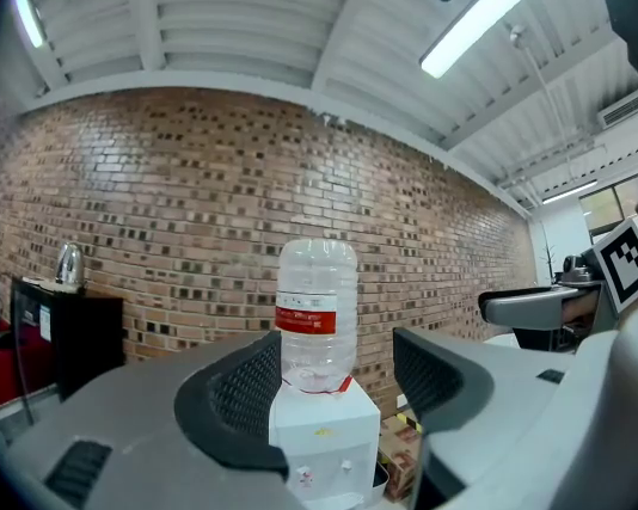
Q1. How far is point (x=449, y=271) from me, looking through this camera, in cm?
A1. Roughly 128.2 centimeters

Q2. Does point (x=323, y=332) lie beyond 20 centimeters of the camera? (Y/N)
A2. Y

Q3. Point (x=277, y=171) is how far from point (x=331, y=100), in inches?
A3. Roughly 35.2 inches

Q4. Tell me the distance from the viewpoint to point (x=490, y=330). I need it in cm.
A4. Roughly 139.0 centimeters

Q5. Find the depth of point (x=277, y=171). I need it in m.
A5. Roughly 0.971 meters

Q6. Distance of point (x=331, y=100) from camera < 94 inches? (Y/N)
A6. Y

